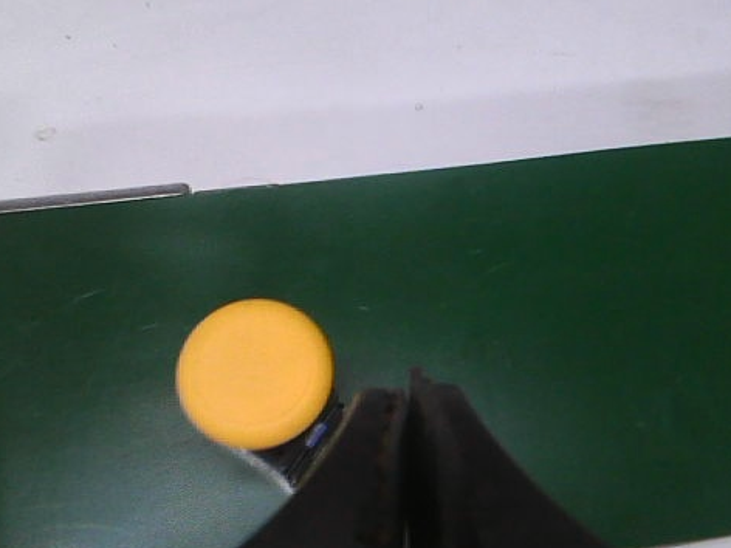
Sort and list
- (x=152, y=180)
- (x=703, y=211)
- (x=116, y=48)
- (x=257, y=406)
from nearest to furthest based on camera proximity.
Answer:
(x=257, y=406) < (x=703, y=211) < (x=152, y=180) < (x=116, y=48)

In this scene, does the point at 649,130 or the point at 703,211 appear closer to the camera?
the point at 703,211

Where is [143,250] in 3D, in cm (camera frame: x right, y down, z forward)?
(-8.0, -0.9, 28.0)

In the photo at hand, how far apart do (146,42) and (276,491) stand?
0.247m

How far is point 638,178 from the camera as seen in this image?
0.296 meters

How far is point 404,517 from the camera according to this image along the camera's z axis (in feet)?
0.340

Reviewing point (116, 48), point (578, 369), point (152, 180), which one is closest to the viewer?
point (578, 369)

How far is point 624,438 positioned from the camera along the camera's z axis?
0.262m

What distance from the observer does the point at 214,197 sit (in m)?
0.287

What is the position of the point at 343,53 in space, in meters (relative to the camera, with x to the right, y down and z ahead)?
(-0.012, -0.115, 0.395)

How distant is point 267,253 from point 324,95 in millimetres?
134

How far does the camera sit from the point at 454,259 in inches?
11.13

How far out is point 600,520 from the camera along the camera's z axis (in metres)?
0.252

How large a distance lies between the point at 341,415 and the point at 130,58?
23.1 cm

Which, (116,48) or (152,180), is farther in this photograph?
(116,48)

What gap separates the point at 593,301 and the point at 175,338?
152 millimetres

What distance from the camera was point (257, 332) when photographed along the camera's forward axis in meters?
0.215

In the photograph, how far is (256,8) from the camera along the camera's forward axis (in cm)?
40.2

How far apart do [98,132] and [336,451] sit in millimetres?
315

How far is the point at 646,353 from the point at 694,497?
0.051 m

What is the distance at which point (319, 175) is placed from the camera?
367 millimetres

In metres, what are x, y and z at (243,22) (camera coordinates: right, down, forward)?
(-0.063, -0.131, 0.398)

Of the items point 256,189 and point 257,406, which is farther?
point 256,189
